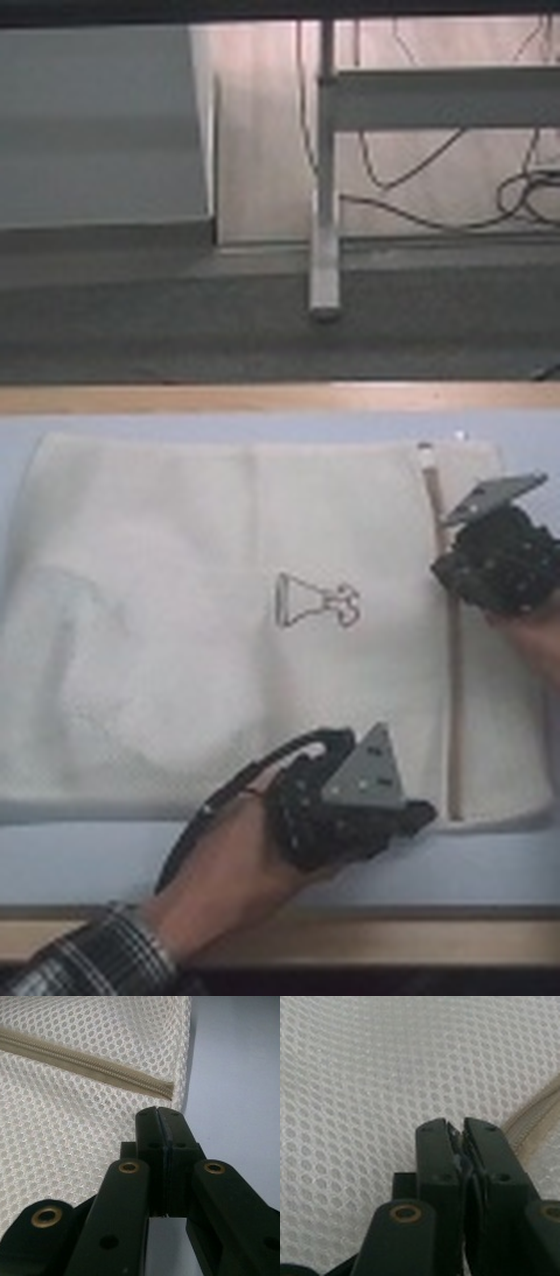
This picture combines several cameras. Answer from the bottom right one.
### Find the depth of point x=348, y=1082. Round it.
about 12 cm

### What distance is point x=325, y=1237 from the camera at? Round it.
about 9 cm

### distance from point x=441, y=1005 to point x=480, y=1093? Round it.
about 5 cm

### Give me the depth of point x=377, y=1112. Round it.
about 11 cm

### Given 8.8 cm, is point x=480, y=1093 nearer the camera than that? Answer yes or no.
no

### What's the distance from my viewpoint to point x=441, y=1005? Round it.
about 15 cm

